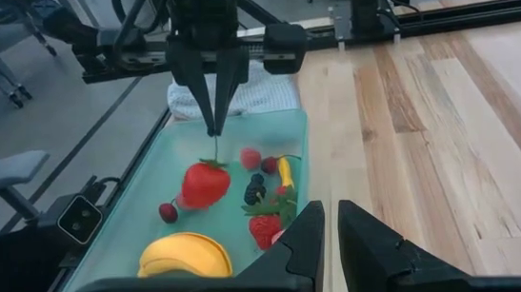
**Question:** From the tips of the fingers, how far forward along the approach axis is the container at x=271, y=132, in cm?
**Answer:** 29.1 cm.

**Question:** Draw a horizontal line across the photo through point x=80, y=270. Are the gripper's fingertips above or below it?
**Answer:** The gripper's fingertips appear above point x=80, y=270 in the photo.

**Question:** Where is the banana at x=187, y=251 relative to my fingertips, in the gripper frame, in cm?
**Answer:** The fingertips will meet the banana at x=187, y=251 after a gripper-frame move of 11.9 cm to the left, 13.0 cm down and 14.7 cm forward.

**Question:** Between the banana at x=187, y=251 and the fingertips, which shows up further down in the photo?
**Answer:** In the photo, the banana at x=187, y=251 appears further down.

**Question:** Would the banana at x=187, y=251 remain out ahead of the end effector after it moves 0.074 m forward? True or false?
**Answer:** true

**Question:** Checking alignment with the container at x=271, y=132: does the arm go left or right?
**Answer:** Left, I think.

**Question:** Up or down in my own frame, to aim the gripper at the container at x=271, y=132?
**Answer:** For pointing at the container at x=271, y=132, the required vertical shift in the gripper's frame is down.

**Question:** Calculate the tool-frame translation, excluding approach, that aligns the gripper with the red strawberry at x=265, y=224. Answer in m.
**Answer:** Go 0.040 m to the left and 0.085 m down.

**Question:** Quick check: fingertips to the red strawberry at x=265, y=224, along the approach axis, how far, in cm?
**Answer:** Around 12.3 cm forward.

